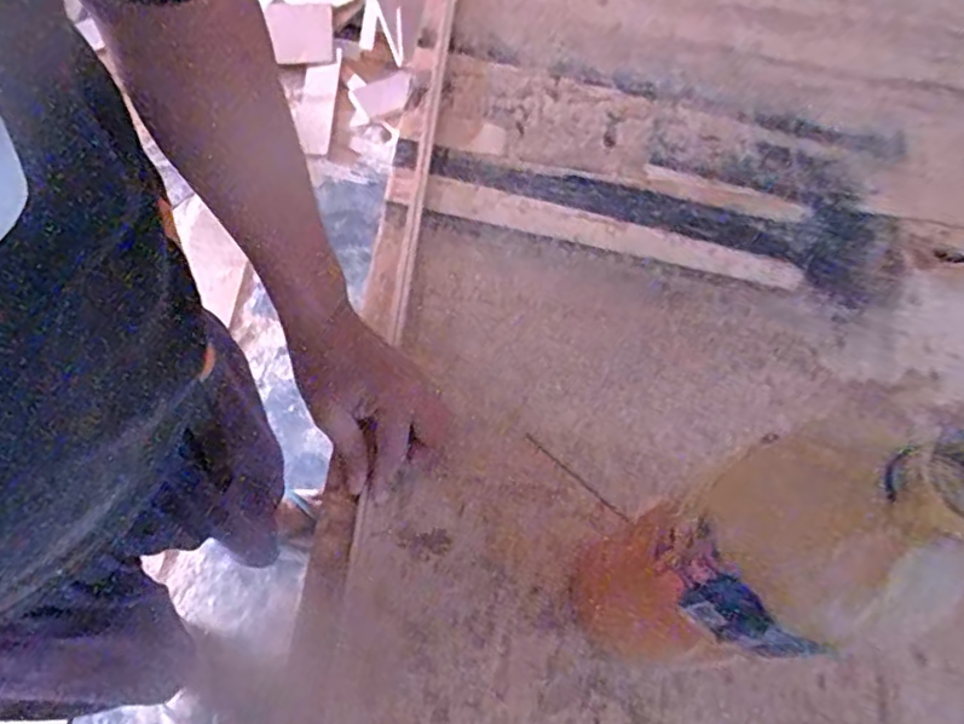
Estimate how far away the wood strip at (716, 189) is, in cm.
63.3
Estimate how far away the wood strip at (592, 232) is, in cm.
61.4
